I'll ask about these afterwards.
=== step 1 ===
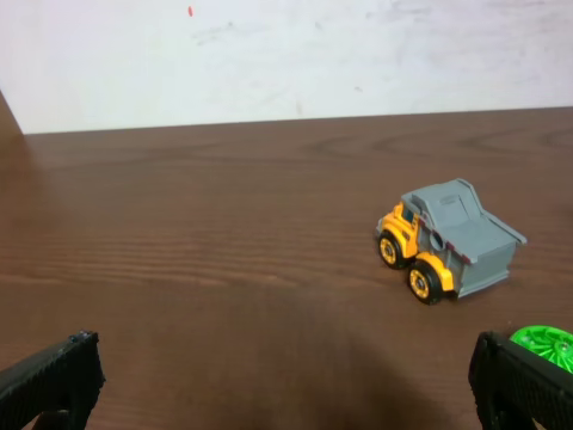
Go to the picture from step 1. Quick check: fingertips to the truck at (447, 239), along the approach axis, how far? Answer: 16.1 cm
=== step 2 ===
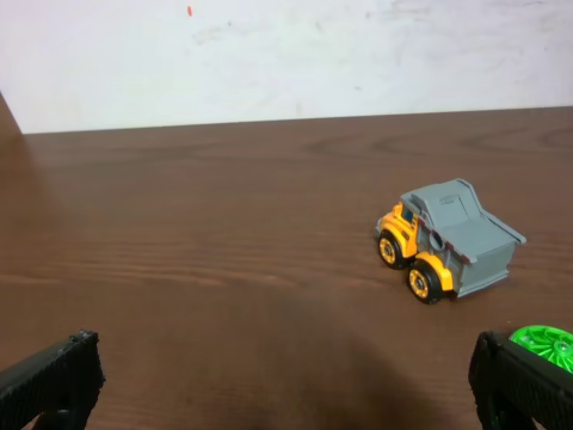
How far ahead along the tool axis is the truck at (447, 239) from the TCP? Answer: 16.0 cm
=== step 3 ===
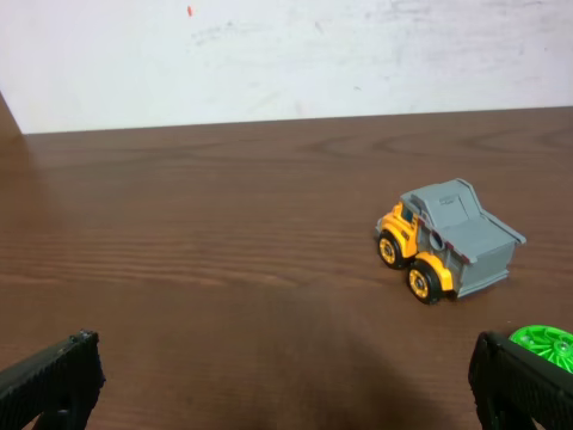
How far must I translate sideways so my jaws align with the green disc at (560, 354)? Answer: 16.6 cm right
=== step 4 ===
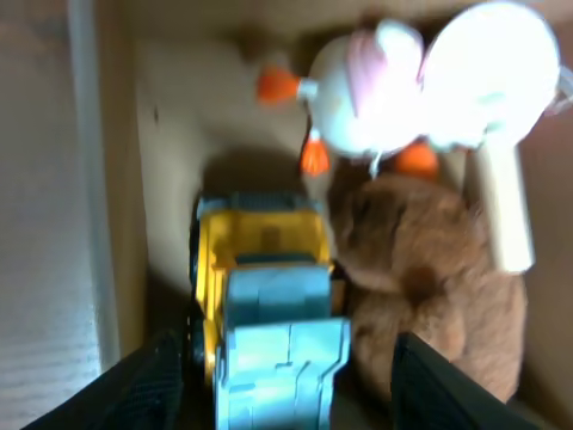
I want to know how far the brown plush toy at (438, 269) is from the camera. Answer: 14.6 cm
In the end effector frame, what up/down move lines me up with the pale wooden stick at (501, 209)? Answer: 0.9 cm up
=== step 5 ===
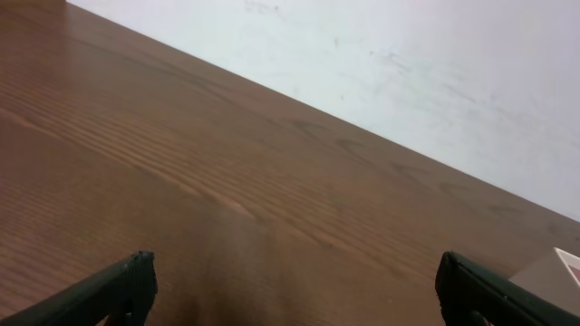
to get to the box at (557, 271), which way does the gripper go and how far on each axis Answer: 25.2 cm right; 14.0 cm down; 13.2 cm forward
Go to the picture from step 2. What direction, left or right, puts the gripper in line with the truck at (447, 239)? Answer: right
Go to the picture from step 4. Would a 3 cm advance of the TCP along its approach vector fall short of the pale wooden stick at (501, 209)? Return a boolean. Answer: true
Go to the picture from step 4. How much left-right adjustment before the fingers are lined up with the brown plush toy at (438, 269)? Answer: 6.1 cm right
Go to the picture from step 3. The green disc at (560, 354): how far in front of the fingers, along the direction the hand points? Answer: 9.6 cm
